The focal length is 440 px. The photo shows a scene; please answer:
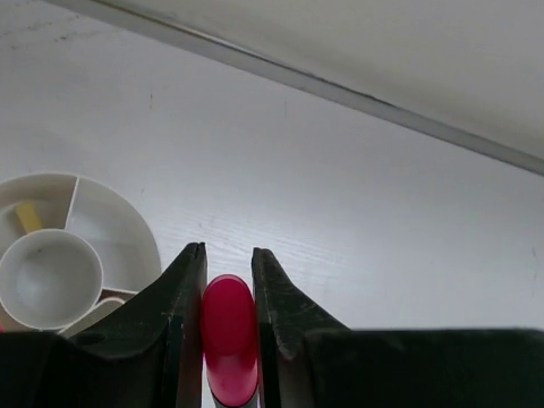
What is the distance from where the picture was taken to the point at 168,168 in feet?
1.413

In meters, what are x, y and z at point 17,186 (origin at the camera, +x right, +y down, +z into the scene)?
(-0.180, -0.012, 0.304)

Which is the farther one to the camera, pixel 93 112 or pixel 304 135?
pixel 304 135

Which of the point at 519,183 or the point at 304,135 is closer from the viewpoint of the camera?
the point at 304,135

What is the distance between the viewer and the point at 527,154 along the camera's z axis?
65.7 centimetres

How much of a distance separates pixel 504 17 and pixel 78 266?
1.366 feet

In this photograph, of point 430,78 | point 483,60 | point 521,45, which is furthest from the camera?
point 430,78

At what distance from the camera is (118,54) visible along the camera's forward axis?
43.1cm

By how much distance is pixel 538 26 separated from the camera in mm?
415

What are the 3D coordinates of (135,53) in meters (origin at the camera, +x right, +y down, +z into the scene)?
(-0.137, -0.151, 0.439)

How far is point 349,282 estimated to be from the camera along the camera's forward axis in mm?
492

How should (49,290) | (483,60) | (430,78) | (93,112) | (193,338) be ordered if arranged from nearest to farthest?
(193,338), (49,290), (93,112), (483,60), (430,78)

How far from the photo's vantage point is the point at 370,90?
564 mm

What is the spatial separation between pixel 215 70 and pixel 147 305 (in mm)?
415

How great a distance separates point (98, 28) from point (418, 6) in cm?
30.6

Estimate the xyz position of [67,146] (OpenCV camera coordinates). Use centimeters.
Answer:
(-18.7, -5.2, 39.5)

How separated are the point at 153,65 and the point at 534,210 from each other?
0.549 meters

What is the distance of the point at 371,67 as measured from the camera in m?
0.515

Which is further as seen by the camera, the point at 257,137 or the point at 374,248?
the point at 374,248

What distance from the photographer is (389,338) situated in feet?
0.115

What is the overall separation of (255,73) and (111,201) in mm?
252

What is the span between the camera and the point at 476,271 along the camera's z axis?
57.2cm

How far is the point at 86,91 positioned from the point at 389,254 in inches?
14.54
